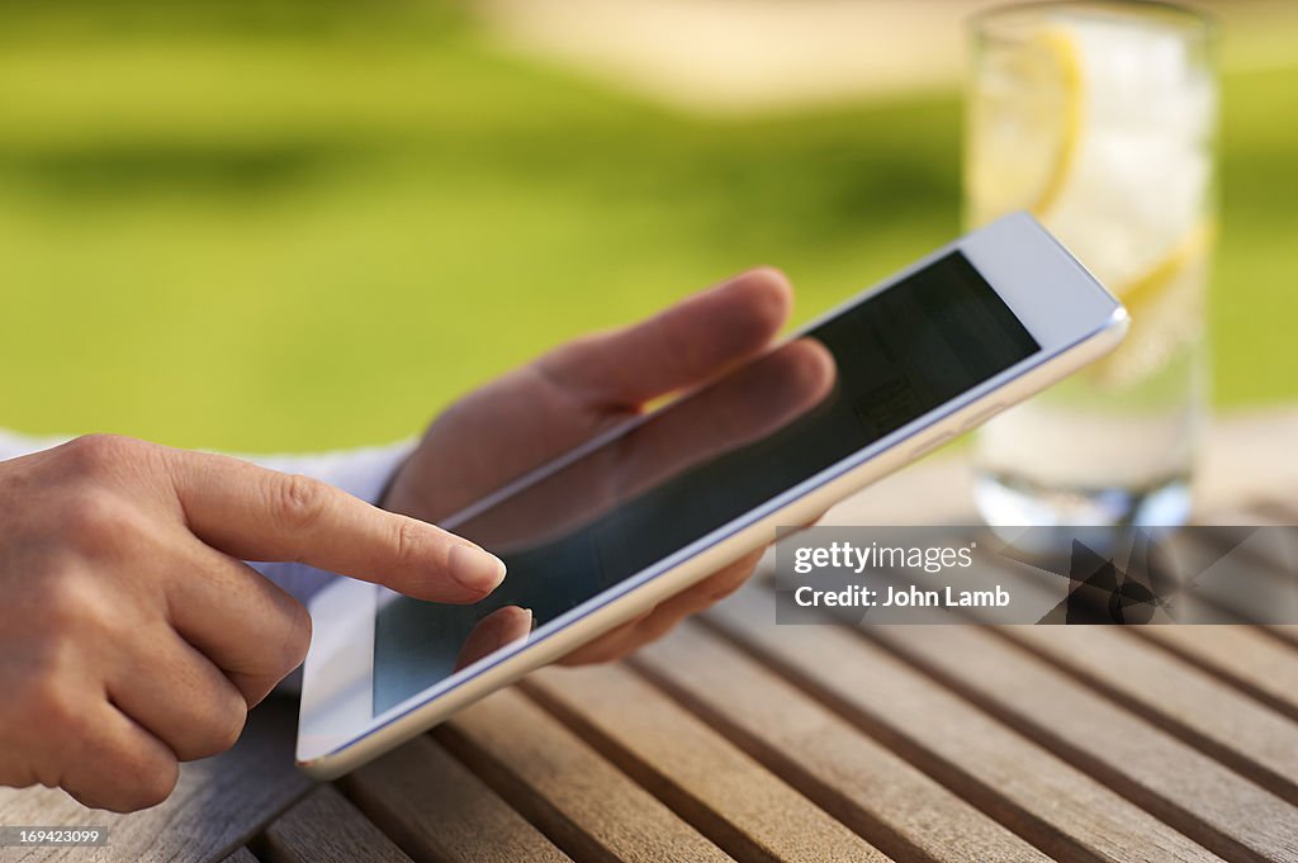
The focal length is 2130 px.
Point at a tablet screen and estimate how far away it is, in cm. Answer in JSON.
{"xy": [711, 460], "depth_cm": 46.5}
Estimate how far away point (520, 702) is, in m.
0.482
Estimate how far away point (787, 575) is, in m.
0.542
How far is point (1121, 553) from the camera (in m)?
0.559
